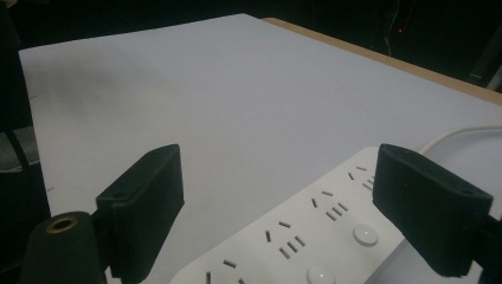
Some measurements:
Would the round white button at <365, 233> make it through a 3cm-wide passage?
yes

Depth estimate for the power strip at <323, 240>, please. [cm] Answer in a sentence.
The power strip at <323, 240> sits 15.6cm from the camera.

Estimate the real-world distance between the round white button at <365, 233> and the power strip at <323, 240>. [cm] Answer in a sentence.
The Euclidean distance from the round white button at <365, 233> to the power strip at <323, 240> measures 2.7cm.

